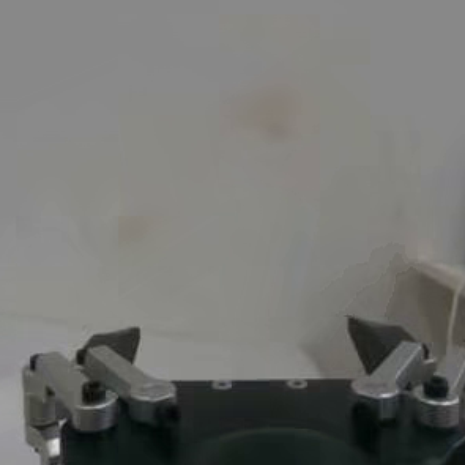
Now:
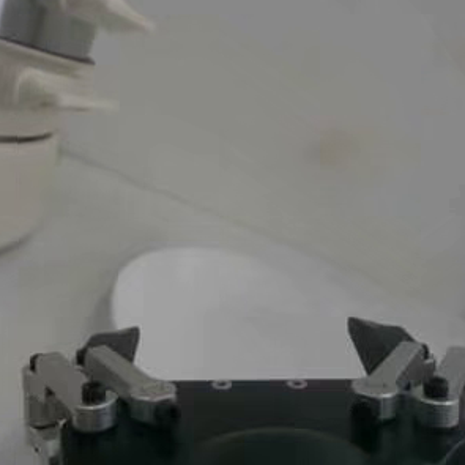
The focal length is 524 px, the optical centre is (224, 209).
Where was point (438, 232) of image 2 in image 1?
[256, 277]
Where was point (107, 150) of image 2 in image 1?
out of view
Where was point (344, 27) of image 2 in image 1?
[114, 110]
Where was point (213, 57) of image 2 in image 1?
out of view
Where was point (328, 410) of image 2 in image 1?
on the gripper
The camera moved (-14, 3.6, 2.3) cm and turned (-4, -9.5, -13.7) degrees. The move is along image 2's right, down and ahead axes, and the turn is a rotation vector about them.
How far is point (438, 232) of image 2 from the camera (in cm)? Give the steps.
In image 1: (256, 277)
Lens distortion: small
With the camera's turn undone = (256, 277) rotated by (4, 9.5, 13.7) degrees = (330, 258)
Shift in x = 330 - 438 = -108 px
Pixels from centre = 330 - 224 = 106 px
Depth = (focal length × move right - pixels from centre × move ahead) / shift = (524 × (-14) - 106 × 2.3) / (-108) = (-7336 - 243.8) / (-108) = -7579.8 / (-108) = 70.2 cm
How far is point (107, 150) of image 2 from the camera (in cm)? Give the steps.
In image 1: out of view, so can't triangulate
Estimated depth ≈ 69.2 cm
